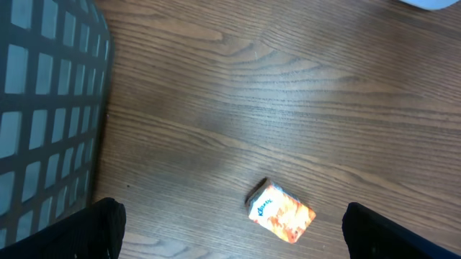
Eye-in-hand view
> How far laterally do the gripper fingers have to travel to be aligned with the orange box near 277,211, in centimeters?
Right: 5.8 centimeters.
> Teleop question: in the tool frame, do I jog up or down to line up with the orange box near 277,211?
Down.
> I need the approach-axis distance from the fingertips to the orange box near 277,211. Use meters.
0.148 meters.
